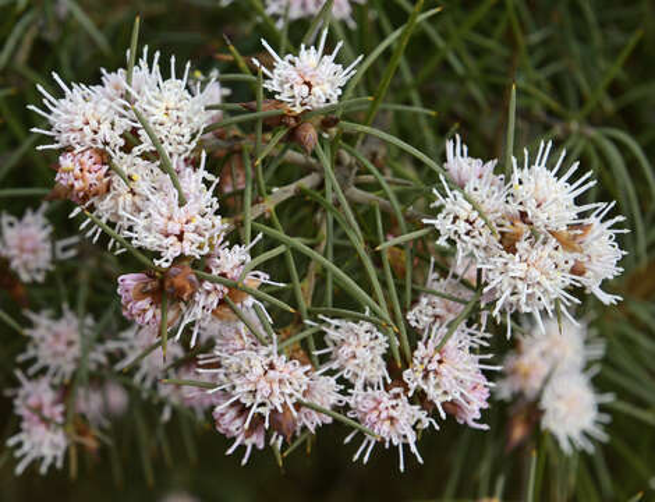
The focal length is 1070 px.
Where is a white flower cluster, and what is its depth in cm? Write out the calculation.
Pixel: (147, 188)
Opposite edges: (105, 71), (194, 342)
Size in the image = √((194 - 105)² + (342 - 71)²) = 285 px
Physical size ≈ 6.6 cm
Distance from the camera = focal length · physical size / size in the image = 1070 · 6.6 / 285 = 24.8 cm
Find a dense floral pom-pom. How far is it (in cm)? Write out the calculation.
Pixel: (307, 77)
Opposite edges: (264, 82), (354, 73)
Size in the image = √((354 - 264)² + (82 - 73)²) = 90 px
Physical size ≈ 2.1 cm
Distance from the camera = focal length · physical size / size in the image = 1070 · 2.1 / 90 = 25.0 cm
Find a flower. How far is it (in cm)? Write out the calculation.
Pixel: (179, 219)
Opposite edges: (144, 247), (216, 181)
Size in the image = √((216 - 144)² + (247 - 181)²) = 98 px
Physical size ≈ 2.2 cm
Distance from the camera = focal length · physical size / size in the image = 1070 · 2.2 / 98 = 24.0 cm
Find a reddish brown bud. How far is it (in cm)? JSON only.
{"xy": [181, 282], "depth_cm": 23.7}
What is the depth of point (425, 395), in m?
0.262
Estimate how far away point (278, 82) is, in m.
0.254
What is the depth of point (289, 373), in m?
0.253
